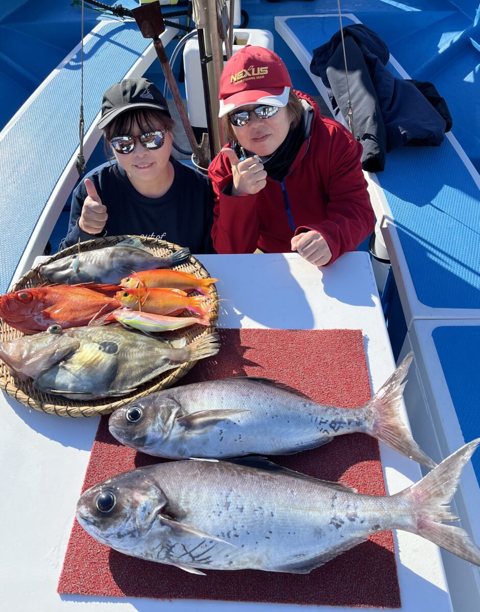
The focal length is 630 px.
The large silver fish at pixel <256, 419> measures 0.15 m across.
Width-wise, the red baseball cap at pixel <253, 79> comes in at 0.19 m.
